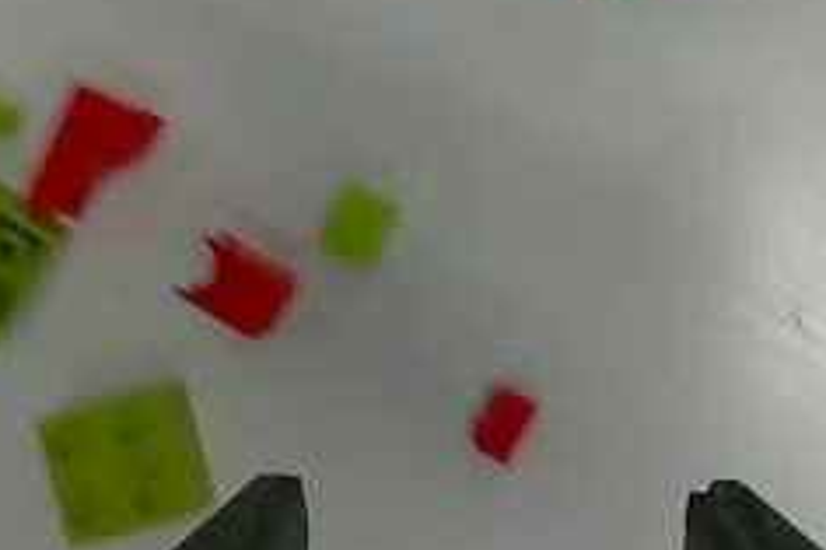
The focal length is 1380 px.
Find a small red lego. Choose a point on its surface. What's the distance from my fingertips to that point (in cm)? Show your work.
Where the fingertips would meet: at (493, 501), depth ≈ 14.9 cm
Small red lego: at (99, 134), depth ≈ 31.9 cm
Forward = object depth − fingertip depth = 31.9 − 14.9 = 17.0 cm
Right of the fingertips ≈ -9.5 cm
Down from the fingertips ≈ -6.0 cm
Straight-line distance = √(forward² + right² + down²) = √(17.0² + (-9.5)² + (-6.0)²) = 20.4 cm
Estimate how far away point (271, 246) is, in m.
0.332
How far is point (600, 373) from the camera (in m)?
0.326
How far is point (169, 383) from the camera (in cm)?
33.3
